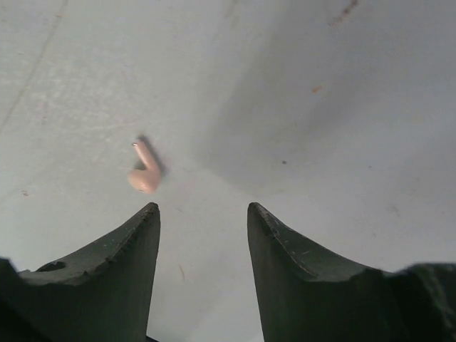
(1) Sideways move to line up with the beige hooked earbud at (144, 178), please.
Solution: From here, 35 mm to the left.
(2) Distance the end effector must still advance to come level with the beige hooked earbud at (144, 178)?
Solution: 34 mm along the approach axis.
